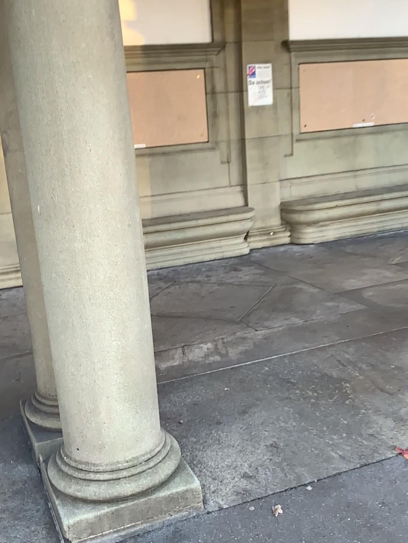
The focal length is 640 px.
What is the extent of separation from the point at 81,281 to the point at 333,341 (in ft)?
7.80

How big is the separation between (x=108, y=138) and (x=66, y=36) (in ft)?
1.17

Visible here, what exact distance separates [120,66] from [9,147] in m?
0.59

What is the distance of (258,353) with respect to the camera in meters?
4.15

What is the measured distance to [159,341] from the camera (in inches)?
175

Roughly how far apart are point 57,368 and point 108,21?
131 cm

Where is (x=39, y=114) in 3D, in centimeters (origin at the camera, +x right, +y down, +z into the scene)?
(-57, -54, 219)

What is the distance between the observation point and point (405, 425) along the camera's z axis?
3.15m

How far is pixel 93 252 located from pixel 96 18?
799 mm

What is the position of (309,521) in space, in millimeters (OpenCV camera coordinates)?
(413, 979, 2469)

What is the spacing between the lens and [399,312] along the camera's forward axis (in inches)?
185

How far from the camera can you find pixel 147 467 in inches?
100

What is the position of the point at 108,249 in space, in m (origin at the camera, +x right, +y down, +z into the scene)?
(-0.35, -0.08, 2.32)

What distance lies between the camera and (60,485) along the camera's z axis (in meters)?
2.51

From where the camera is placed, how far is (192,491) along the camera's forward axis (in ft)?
8.46

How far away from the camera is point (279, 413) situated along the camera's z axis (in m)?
3.34

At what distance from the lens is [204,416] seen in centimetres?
336
